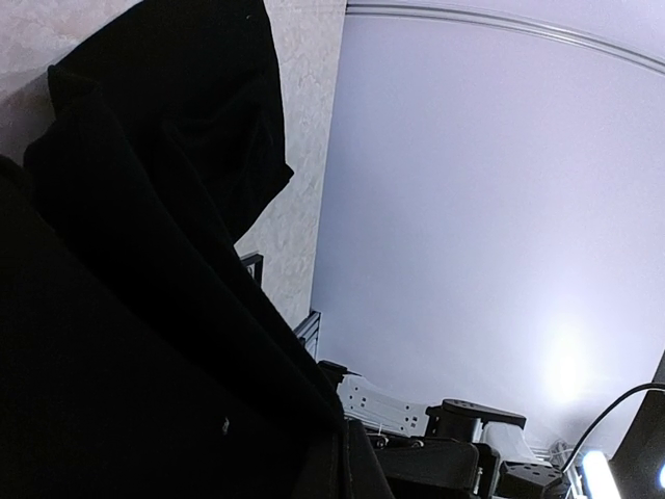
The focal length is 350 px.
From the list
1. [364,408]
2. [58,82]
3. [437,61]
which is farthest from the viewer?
[437,61]

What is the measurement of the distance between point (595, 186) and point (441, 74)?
0.415 metres

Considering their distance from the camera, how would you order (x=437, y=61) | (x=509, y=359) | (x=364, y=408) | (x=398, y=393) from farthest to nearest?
(x=398, y=393)
(x=509, y=359)
(x=437, y=61)
(x=364, y=408)

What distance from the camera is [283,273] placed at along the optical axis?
0.619 metres

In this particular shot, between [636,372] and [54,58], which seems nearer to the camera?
[54,58]

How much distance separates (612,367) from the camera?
0.668 m

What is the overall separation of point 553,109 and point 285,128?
561mm

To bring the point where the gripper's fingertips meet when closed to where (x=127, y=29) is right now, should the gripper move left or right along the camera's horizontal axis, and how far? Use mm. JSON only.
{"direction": "left", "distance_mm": 156}

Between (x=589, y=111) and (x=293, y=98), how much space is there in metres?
0.621

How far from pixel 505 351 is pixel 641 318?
36.0cm

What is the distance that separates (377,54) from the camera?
73.2cm

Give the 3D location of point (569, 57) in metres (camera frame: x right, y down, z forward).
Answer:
(0.519, -0.411, 0.598)

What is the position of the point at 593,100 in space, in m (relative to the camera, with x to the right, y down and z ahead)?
(0.567, -0.315, 0.599)

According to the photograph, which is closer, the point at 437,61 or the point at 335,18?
the point at 335,18

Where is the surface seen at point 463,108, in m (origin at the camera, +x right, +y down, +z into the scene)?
(0.280, -0.291, 0.697)

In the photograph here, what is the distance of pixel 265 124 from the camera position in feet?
1.404

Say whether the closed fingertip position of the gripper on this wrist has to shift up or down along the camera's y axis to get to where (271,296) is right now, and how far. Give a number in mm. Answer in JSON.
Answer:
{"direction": "down", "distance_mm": 30}

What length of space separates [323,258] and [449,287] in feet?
0.971

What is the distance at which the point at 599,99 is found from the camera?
594 mm

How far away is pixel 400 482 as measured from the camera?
0.379 feet

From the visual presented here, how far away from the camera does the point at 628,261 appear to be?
0.625 metres

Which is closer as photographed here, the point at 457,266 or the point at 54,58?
the point at 54,58

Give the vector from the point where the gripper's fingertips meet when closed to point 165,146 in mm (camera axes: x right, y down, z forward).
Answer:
(-138, -136, 182)

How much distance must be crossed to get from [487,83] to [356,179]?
36.0 centimetres

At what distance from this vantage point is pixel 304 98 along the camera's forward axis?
56.7 cm

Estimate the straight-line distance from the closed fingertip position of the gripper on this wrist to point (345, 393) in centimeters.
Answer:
53.1

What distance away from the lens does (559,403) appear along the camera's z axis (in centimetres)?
72.7
